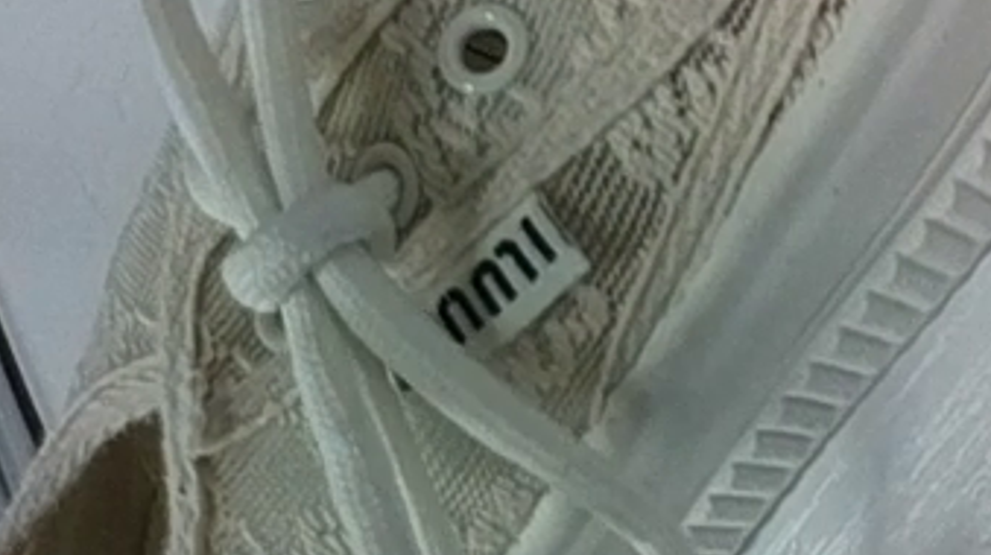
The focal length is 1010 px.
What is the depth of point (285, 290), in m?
0.082
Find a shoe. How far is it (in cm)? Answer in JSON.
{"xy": [694, 51], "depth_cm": 8.1}
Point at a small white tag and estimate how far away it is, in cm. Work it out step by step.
Position in the image: (504, 284)
Edges: (447, 331), (563, 233)
Apparent size = sqrt((563 - 447)**2 + (331 - 233)**2) = 152 px
Actual size ~ 1.3 cm
Depth = focal length * actual size / apparent size = 1010 * 1.3 / 152 = 8.6 cm
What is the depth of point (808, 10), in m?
0.079
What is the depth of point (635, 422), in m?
0.093
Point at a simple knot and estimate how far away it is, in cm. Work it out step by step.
Position in the image: (349, 214)
Edges: (228, 289), (387, 201)
Apparent size = sqrt((387 - 228)**2 + (289 - 201)**2) = 182 px
Actual size ~ 1.6 cm
Depth = focal length * actual size / apparent size = 1010 * 1.6 / 182 = 8.9 cm
